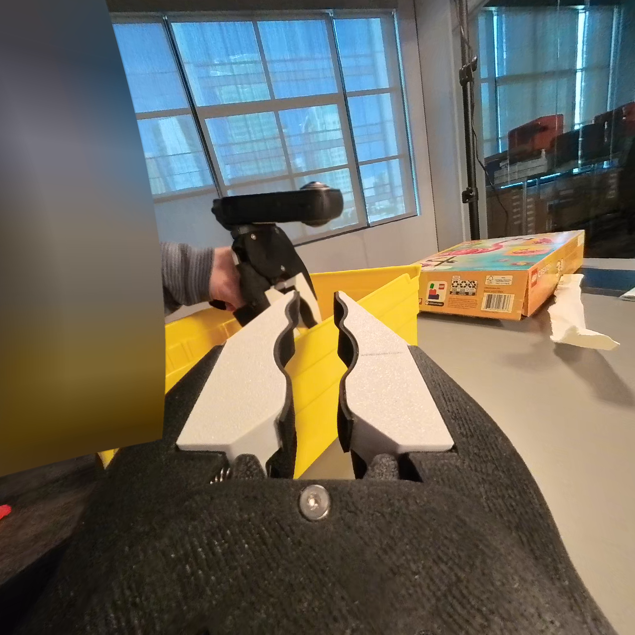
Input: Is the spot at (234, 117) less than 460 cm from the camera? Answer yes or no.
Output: Yes.
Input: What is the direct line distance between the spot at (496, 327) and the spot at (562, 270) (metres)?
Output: Around 0.163 m, point to point.
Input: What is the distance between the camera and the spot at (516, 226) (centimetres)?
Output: Depth: 312.5 cm.
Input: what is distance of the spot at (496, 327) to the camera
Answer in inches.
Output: That's 12.9 in.
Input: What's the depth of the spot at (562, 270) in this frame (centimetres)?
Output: Somewhere near 38.3 cm.
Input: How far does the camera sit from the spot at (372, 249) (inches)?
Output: Close to 126.0 in.
